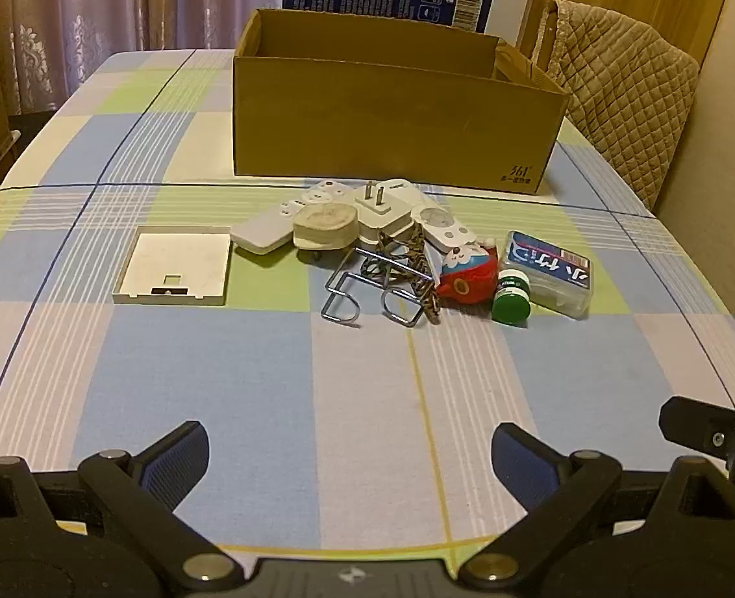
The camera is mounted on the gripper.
nearest pick (point (496, 291), point (719, 15)): Point (496, 291).
nearest pick (the white plug adapter at (386, 208), point (422, 521)): Point (422, 521).
nearest pick (the flat white cover plate at (175, 265), point (99, 331)): Point (99, 331).
nearest pick (point (126, 264), point (210, 567)): Point (210, 567).
point (99, 65) depth (from camera): 140 cm.
